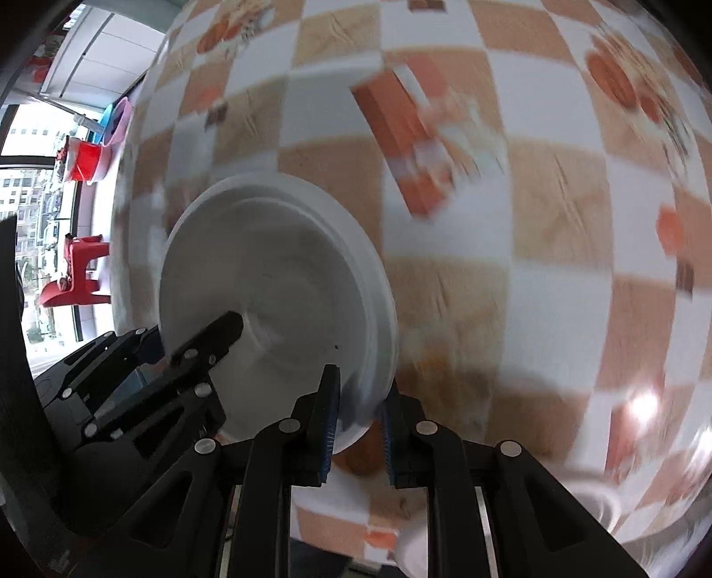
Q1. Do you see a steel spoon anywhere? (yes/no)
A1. No

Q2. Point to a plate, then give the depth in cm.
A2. x=276, y=285, 16.5 cm

